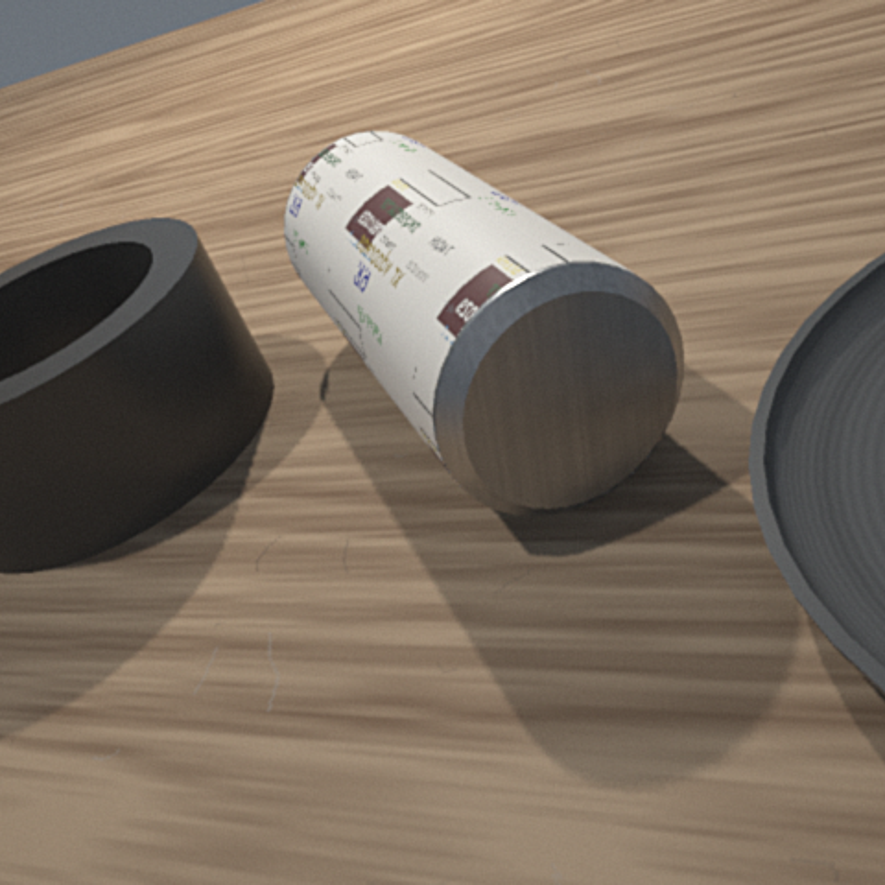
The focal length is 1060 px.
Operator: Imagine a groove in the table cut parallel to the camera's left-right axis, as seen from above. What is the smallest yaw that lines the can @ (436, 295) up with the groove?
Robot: 68 deg
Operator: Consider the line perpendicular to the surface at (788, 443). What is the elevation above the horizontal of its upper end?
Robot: 58 deg
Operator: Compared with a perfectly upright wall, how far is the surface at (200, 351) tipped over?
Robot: 0 deg
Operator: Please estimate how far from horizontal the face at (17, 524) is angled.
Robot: 90 deg
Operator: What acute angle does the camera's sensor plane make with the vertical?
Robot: 33 deg
